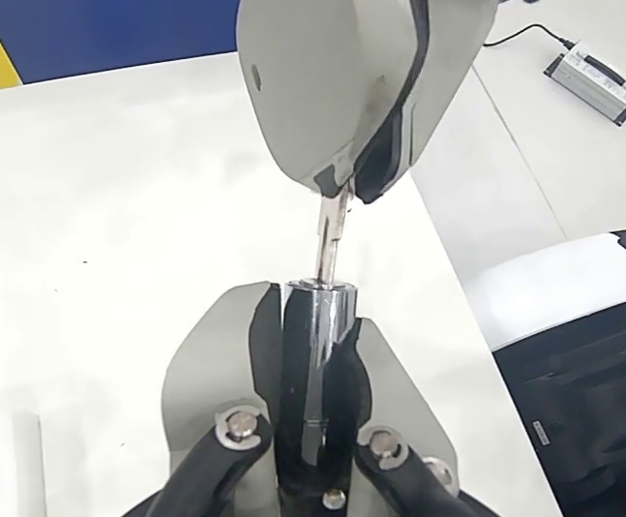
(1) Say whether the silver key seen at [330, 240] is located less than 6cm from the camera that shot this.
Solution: no
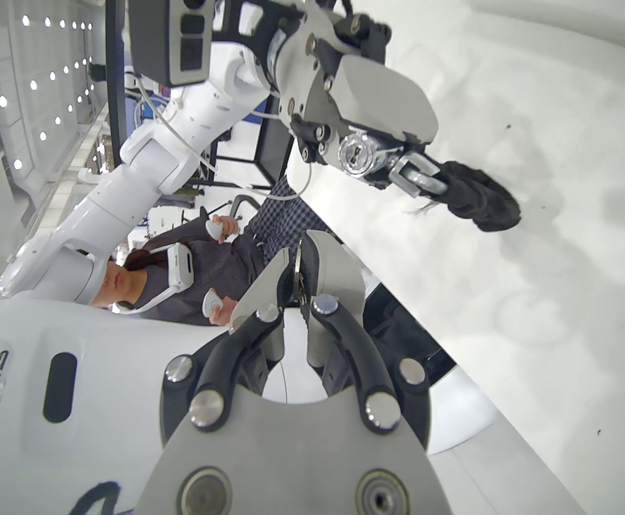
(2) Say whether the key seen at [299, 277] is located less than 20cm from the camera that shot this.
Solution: yes
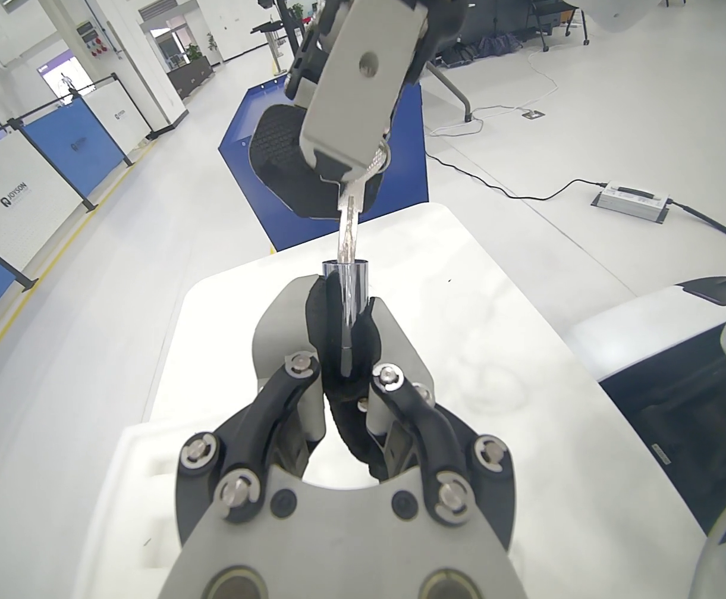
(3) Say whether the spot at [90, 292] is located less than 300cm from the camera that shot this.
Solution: yes
